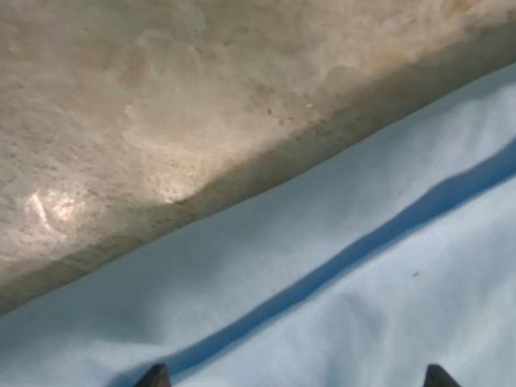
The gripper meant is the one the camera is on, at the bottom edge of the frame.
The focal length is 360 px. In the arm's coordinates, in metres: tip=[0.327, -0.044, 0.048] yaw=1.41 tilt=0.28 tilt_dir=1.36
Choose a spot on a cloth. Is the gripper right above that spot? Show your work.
Cloth: pixel (482, 235)
Spot straight below the gripper: (267, 299)
Error right in the picture ≈ 0.079 m
Error up in the picture ≈ 0.012 m
Picture right, in the arm's axes = (cos(yaw), sin(yaw)) = (cos(1.41), sin(1.41)) = (0.160, 0.987)
Picture up, in the arm's axes = (-sin(yaw), cos(yaw)) = (-0.987, 0.160)
Move = error right × picture right + error up × picture up = 0.079 × (0.160, 0.987) + 0.012 × (-0.987, 0.160) = (0.001, 0.080) m
New position = tip + move = (0.327, -0.044) + (0.001, 0.080) = (0.328, 0.036) m
Length of the move = √(0.001² + 0.080²) = 0.080 m
Lined up (within 0.02 m)? 0.080 ≥ 0.02, so no
